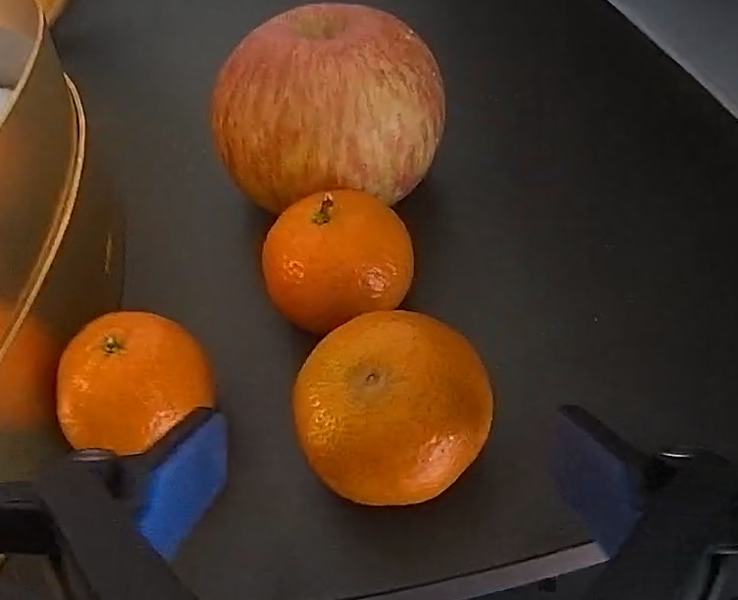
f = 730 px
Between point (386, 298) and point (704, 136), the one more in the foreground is point (386, 298).
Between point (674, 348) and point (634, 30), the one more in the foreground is point (674, 348).
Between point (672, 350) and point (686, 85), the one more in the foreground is point (672, 350).
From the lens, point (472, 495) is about 7.1 inches away.
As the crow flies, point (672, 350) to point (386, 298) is 3.4 inches.
